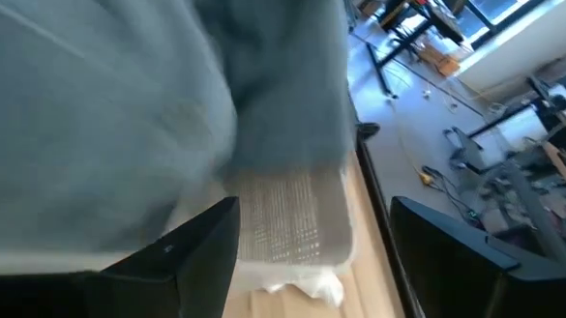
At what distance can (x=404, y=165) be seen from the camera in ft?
8.604

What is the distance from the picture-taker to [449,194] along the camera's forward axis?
2837 millimetres

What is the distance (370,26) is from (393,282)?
3737mm

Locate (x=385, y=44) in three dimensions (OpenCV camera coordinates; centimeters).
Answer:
(121.3, -134.9, 365.2)

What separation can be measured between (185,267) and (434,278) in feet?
0.200

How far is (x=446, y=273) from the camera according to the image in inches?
2.93

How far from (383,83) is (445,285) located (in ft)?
11.119

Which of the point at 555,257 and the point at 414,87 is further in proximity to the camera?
the point at 414,87

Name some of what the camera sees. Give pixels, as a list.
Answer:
- blue-grey garment (103, 106)

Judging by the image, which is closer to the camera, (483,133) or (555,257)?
(555,257)

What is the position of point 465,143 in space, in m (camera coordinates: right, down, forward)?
(2.018, -0.171, 3.392)

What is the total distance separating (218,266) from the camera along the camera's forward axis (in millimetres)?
84

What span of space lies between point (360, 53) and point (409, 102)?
30.00 inches

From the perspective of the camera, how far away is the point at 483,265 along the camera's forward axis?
6.2 centimetres

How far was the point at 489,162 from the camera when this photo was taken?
11.051 ft

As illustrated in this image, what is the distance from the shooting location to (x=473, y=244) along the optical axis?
7.0 cm

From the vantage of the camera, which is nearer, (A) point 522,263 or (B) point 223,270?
(A) point 522,263

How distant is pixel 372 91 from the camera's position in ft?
9.779
